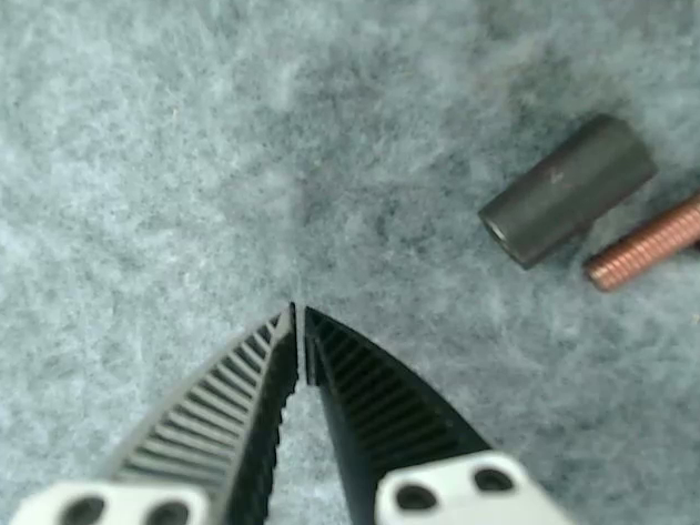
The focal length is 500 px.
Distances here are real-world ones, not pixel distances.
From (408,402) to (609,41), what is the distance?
0.09 meters

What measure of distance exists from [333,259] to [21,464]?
0.11 meters

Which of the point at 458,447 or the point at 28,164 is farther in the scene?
the point at 28,164

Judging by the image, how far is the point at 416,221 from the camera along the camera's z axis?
0.405 ft

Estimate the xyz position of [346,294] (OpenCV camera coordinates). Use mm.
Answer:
(-1, 8, 129)

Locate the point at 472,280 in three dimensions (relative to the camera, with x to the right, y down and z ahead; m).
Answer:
(0.031, 0.005, 0.127)

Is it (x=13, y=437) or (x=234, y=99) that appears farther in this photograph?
(x=13, y=437)

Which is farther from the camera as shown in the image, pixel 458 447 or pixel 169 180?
pixel 169 180

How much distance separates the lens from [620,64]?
4.45 inches

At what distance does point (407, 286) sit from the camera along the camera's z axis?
128mm

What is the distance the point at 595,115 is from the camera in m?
0.12

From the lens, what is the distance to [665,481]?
0.14m

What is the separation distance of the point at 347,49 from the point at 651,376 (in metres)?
0.11

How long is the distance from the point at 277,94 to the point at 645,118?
0.09 m

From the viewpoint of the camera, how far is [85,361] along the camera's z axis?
13.7 cm

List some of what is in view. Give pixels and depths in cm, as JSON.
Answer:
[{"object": "lone black sleeve", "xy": [567, 190], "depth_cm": 10.6}]

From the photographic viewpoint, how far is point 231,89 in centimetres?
11.7

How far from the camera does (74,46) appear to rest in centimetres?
11.5
